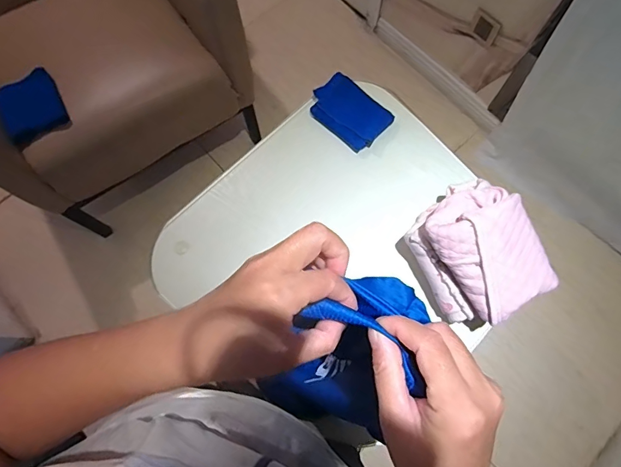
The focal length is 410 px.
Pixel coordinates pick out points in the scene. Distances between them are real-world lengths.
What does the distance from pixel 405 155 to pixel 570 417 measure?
0.940 meters

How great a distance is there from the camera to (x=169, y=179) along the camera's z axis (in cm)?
138.3

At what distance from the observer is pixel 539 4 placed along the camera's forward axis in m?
1.004

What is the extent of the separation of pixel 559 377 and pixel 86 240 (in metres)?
1.526

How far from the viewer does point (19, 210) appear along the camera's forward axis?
4.426 feet

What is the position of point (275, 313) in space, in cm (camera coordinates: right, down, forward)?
(-2.0, 4.6, 24.1)

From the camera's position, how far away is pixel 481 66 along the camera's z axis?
1.263 m

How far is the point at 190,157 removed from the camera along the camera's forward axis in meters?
1.378

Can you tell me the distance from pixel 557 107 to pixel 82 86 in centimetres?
126.9

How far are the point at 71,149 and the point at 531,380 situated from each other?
139.9 centimetres

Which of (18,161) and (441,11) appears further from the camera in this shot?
(441,11)

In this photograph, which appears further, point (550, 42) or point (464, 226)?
point (550, 42)

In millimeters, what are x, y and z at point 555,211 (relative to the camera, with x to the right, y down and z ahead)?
(822, -74, 1366)

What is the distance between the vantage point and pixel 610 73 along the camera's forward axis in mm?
959

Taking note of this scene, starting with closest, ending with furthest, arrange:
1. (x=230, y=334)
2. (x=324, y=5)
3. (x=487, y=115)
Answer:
(x=230, y=334), (x=487, y=115), (x=324, y=5)

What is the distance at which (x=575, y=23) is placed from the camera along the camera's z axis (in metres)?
0.918

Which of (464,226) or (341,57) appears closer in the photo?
(464,226)

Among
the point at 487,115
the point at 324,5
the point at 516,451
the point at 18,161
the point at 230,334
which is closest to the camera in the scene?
the point at 230,334

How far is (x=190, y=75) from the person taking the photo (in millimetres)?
996

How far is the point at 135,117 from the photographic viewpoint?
39.03 inches

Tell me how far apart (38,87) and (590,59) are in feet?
4.092

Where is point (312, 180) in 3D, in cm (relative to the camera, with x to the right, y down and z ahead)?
(0.4, -10.3, 79.3)

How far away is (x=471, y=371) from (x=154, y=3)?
46.87 inches
